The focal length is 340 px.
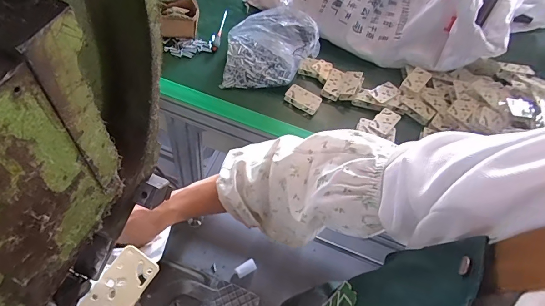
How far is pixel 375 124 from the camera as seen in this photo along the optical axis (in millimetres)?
761

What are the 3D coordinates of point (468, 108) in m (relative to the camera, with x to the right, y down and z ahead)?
(0.432, -0.102, 0.793)

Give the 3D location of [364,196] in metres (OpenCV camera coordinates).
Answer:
(0.082, 0.038, 0.319)

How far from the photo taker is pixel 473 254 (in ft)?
0.735

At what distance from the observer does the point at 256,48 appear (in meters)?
0.833

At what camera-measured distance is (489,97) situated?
81.0 centimetres

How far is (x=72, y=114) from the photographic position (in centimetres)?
13.8

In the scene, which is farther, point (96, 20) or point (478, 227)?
point (478, 227)

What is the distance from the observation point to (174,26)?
84.9cm

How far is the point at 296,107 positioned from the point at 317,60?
0.145 meters

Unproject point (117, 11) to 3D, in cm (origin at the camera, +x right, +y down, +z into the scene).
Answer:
(-8.6, -7.8, 17.6)

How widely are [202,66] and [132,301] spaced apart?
24.12 inches

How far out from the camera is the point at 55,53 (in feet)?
0.382

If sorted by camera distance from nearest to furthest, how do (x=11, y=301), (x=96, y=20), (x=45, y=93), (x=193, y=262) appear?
1. (x=45, y=93)
2. (x=11, y=301)
3. (x=96, y=20)
4. (x=193, y=262)

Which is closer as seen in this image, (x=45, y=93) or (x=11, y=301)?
(x=45, y=93)

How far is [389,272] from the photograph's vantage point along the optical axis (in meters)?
0.296

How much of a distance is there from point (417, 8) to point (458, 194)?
2.769 feet

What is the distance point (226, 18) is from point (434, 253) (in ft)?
2.816

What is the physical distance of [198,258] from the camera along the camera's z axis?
54.68 inches

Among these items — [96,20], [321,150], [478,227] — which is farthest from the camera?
[321,150]

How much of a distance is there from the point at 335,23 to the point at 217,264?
1015 millimetres

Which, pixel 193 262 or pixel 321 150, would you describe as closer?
pixel 321 150

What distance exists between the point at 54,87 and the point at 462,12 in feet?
3.197
